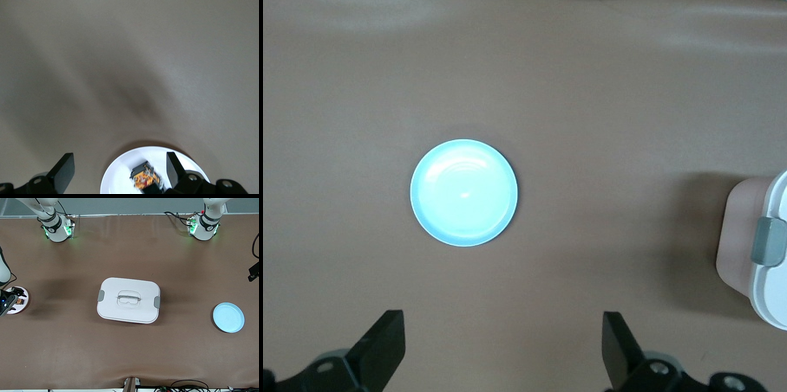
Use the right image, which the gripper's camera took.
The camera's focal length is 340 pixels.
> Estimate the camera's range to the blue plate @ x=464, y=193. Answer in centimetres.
It's about 59.1 cm away.
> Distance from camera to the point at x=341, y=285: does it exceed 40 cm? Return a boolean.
true
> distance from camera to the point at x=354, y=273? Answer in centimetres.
Roughly 60.4 cm from the viewpoint.
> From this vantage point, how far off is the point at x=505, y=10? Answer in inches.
It's roughly 23.0 in from the lens.
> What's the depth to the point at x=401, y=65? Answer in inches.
23.2 in from the camera.
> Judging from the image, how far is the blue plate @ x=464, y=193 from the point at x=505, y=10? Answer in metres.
Estimated: 0.326 m.
